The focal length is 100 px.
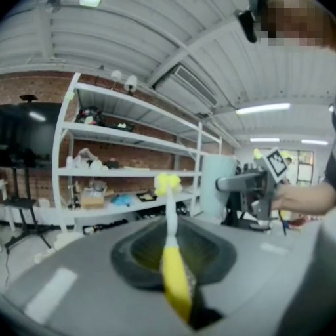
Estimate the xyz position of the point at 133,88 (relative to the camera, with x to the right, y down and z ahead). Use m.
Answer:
(-0.436, -1.002, 1.009)

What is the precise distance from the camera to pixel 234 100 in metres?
1.812

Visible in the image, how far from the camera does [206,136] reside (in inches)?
76.77

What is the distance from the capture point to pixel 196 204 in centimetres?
225.0

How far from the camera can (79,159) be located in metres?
0.793

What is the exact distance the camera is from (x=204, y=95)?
1.624m

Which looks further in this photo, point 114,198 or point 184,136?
point 184,136

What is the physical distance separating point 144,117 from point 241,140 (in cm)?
547.4

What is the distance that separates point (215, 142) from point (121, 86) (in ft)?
7.684

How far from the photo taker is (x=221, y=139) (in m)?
2.291

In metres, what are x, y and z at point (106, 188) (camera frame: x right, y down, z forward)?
(-0.722, 0.243, 1.047)

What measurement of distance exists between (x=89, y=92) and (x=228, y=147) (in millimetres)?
5290

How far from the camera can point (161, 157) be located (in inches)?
78.36

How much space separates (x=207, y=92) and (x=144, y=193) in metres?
2.154

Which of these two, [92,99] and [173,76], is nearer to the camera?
[92,99]

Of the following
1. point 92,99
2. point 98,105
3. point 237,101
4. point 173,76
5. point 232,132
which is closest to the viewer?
point 92,99

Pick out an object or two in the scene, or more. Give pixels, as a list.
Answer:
- brush (174, 263)

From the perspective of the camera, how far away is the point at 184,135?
7.254 ft
